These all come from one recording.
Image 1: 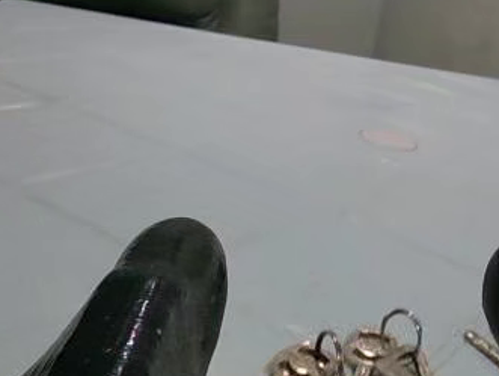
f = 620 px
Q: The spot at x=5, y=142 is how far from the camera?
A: ~38.5 centimetres
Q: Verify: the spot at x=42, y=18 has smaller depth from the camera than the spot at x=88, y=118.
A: no
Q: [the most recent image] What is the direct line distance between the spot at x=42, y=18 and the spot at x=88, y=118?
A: ~34.7 centimetres
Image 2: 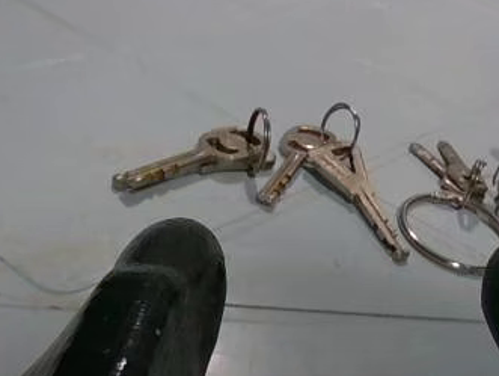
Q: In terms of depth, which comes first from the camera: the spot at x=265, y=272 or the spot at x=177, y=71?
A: the spot at x=265, y=272
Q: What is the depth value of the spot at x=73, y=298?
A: ~14.9 centimetres
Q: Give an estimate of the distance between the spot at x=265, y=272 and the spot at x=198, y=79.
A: ~11.7 centimetres
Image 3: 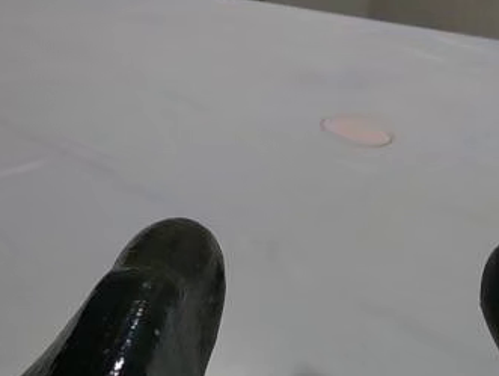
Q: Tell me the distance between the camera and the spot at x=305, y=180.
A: ~33.7 centimetres
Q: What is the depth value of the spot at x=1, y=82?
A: ~40.3 centimetres
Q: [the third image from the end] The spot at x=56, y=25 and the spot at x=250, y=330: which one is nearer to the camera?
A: the spot at x=250, y=330
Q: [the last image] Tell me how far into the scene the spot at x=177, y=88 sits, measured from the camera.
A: ~43.9 centimetres
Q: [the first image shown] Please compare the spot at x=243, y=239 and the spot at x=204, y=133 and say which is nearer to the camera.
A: the spot at x=243, y=239
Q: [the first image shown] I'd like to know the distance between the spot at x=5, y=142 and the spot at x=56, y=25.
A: ~37.6 centimetres
